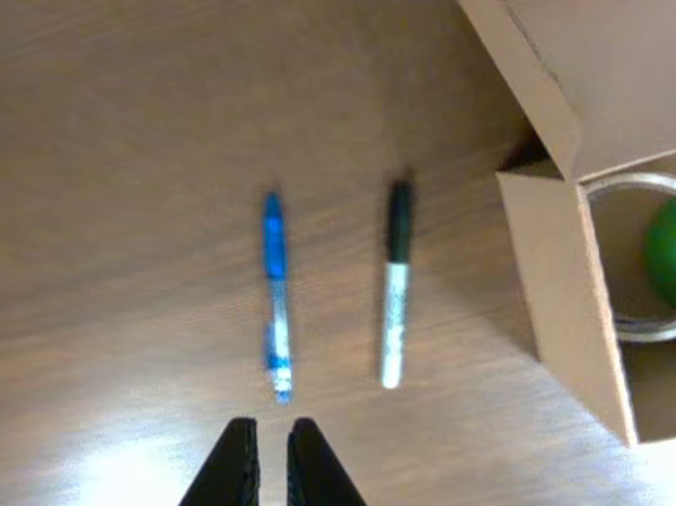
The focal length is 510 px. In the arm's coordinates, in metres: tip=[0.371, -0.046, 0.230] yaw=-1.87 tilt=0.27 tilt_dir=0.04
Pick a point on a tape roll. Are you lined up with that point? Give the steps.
Tape roll: at (639, 330)
Going straight down, the gripper lands at: (316, 242)
Offset right in the picture ≈ 0.175 m
Offset up in the picture ≈ -0.036 m
Picture right, in the arm's axes = (cos(yaw), sin(yaw)) = (cos(-1.87), sin(-1.87)) = (-0.295, -0.956)
Picture up, in the arm's axes = (-sin(yaw), cos(yaw)) = (0.956, -0.295)
Move = offset right · picture right + offset up · picture up = 0.175 · (-0.295, -0.956) + (-0.036) · (0.956, -0.295) = (-0.086, -0.157) m
New position = tip + move = (0.371, -0.046) + (-0.086, -0.157) = (0.285, -0.203) m
Length of the move = √((-0.086)² + (-0.157)²) = 0.179 m
Lined up (within 0.02 m)? 0.179 ≥ 0.02, so no
